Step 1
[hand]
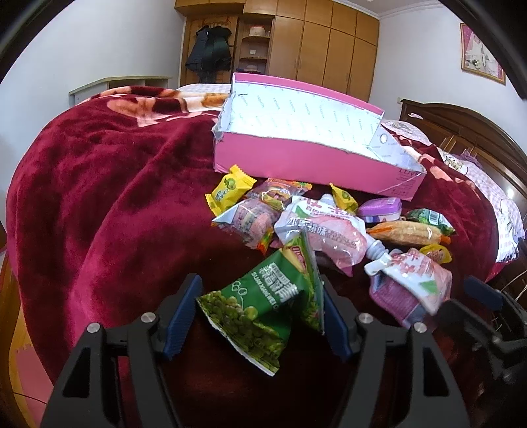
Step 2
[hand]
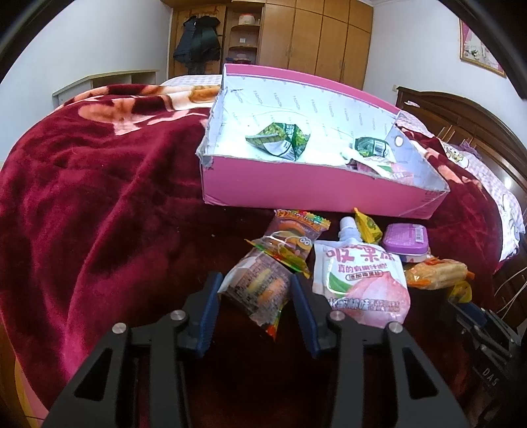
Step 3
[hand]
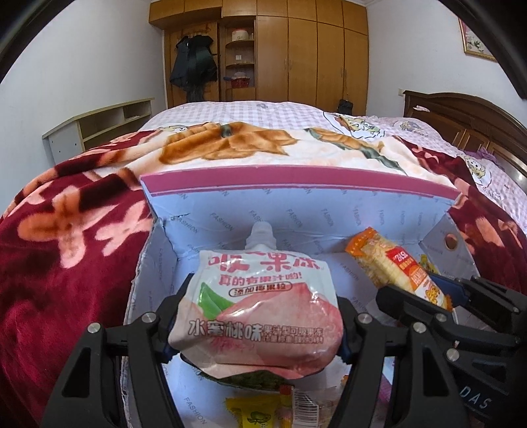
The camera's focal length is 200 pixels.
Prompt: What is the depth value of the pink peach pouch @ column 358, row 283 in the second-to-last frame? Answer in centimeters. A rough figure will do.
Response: It's roughly 11 centimetres from the lens.

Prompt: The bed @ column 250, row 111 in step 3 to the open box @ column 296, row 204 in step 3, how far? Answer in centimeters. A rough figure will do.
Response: About 76 centimetres.

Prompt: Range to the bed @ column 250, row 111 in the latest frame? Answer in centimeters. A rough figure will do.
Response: Maybe 75 centimetres.

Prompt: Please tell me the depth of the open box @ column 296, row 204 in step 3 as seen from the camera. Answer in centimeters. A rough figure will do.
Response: I'd say 13 centimetres.

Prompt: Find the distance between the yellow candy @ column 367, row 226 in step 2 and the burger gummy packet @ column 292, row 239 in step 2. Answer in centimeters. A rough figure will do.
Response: 8 centimetres or so.

